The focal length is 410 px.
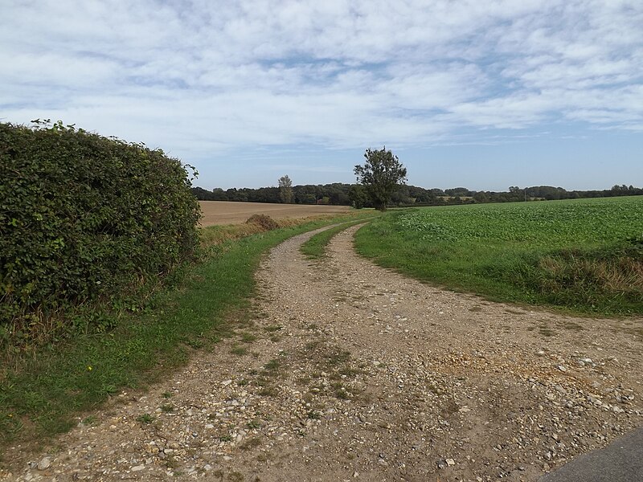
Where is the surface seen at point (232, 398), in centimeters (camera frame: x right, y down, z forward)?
(-91, 161, 422)

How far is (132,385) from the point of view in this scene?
14.2ft

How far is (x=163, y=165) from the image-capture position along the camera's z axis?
754 cm

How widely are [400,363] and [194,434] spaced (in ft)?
8.70

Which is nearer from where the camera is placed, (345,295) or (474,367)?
(474,367)

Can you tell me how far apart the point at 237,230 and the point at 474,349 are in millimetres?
23245

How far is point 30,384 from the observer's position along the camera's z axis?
4.10 m

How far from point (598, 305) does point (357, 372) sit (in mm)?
5482

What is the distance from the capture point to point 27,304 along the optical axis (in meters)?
4.72

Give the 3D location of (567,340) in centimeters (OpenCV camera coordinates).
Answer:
(356, 144, 597)

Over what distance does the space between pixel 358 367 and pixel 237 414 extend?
1.69 metres

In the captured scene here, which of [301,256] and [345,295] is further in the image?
[301,256]

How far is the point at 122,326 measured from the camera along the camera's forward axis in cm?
575

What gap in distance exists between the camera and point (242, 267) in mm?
12125

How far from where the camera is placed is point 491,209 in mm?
43875

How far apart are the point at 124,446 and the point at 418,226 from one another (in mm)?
22069

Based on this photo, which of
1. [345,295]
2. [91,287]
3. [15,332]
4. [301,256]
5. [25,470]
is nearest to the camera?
[25,470]

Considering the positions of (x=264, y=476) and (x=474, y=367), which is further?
(x=474, y=367)

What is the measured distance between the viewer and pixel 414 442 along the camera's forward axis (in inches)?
138

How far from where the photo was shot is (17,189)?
14.7 feet

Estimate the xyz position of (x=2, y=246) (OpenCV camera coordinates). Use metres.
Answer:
(-3.39, 0.06, 4.38)

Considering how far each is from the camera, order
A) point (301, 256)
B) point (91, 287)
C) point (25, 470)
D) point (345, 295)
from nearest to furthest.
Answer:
point (25, 470)
point (91, 287)
point (345, 295)
point (301, 256)

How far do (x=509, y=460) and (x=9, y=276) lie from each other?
5.22 m
